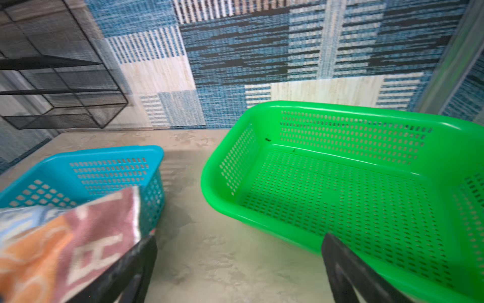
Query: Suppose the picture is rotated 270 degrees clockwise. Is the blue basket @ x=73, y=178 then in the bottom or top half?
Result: bottom
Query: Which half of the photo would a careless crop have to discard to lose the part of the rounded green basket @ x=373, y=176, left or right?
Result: right
